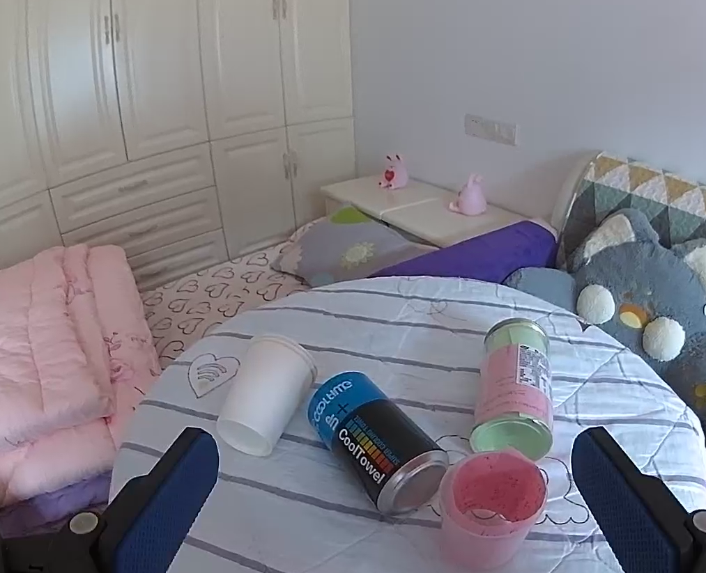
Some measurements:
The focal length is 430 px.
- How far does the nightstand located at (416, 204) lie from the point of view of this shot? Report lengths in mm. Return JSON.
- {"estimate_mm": 1651}
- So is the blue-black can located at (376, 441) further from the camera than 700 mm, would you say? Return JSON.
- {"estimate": false}
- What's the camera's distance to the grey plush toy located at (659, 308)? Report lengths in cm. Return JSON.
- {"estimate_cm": 73.6}
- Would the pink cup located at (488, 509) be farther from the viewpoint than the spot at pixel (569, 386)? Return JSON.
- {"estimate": false}
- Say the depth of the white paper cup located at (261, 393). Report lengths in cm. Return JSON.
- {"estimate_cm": 35.0}
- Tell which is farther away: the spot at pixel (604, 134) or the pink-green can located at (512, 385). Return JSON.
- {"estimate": "spot at pixel (604, 134)"}
